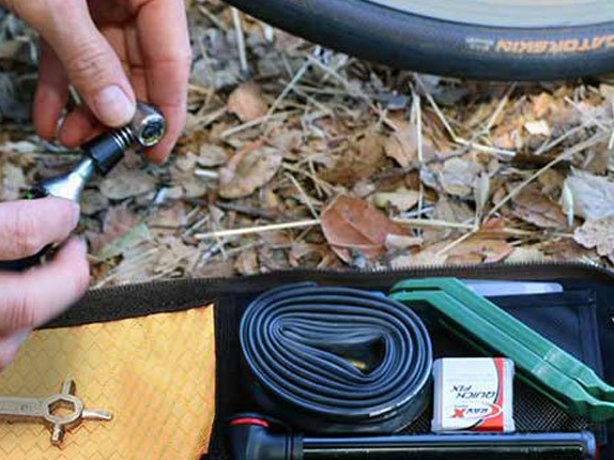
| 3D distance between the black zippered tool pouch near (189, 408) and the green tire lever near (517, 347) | 0.153 meters |
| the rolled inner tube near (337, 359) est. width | 0.089 meters |
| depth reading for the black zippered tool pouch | 0.773 meters |
